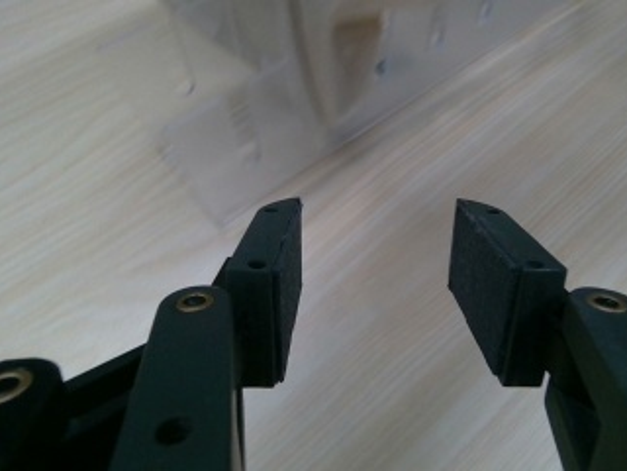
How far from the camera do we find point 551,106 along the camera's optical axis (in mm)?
233

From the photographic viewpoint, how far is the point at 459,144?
8.92 inches

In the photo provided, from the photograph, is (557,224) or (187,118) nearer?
(187,118)

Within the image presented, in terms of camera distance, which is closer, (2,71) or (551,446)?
(551,446)

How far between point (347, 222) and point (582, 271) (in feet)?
0.362

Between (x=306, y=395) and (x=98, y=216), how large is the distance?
142 mm

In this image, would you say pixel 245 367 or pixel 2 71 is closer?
pixel 245 367

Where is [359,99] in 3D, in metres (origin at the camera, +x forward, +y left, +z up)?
(0.212, -0.023, 0.068)

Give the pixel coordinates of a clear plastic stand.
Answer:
[230,148]

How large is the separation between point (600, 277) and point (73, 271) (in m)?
0.245

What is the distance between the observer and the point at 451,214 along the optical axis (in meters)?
0.205

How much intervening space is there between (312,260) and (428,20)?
130mm

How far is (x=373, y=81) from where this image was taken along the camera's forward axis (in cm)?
20.9

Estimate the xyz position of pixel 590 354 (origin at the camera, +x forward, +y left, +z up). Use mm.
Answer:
(62, -43, -18)

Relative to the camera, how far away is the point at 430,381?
0.549ft

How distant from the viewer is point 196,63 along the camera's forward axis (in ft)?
0.715

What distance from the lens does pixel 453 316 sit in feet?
0.588

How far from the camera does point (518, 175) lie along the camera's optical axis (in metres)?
0.212
